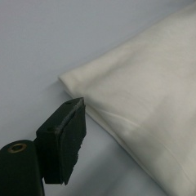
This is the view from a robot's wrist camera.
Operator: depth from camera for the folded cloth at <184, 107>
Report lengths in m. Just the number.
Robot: 0.163
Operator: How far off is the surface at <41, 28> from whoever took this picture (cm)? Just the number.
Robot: 21.3
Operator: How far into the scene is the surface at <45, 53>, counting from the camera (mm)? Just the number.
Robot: 194
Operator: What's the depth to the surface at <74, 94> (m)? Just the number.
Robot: 0.162
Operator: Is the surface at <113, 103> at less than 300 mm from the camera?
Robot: Yep
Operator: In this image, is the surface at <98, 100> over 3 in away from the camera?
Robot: Yep
